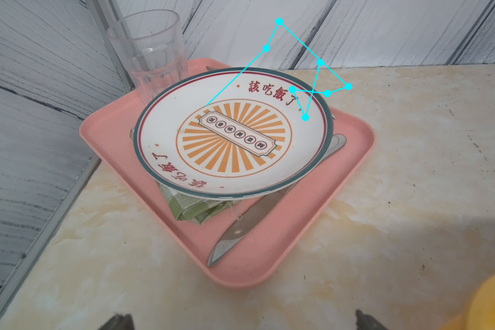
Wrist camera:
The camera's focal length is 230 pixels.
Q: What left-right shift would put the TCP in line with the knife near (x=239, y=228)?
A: I need to move sideways to line up with the knife near (x=239, y=228), and the move is 0.7 cm right.
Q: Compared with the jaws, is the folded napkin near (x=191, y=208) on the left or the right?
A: Aligning the TCP with the folded napkin near (x=191, y=208) requires a shift to the left.
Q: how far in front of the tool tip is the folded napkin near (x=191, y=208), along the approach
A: The approach-axis offset between the TCP and the folded napkin near (x=191, y=208) is 9.9 cm.
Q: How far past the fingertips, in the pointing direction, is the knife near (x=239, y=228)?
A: Looking down the gripper's axis, the fingertips are behind the knife near (x=239, y=228) by 9.7 cm.
